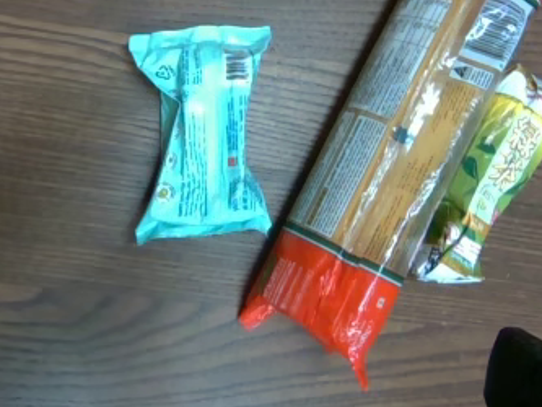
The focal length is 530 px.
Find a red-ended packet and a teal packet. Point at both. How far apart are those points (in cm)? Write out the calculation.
Red-ended packet: pixel (349, 240), depth: about 29.9 cm
Teal packet: pixel (201, 61), depth: about 30.2 cm
Difference across the image: about 13.2 cm
Depth difference = 30.2 - 29.9 = 0.3 cm
Total distance = sqrt(difference across the image^2 + depth difference^2) = sqrt(13.2^2 + 0.3^2) = 13.2 cm
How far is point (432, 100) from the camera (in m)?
0.303
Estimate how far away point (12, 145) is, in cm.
32.2
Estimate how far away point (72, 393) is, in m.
0.329
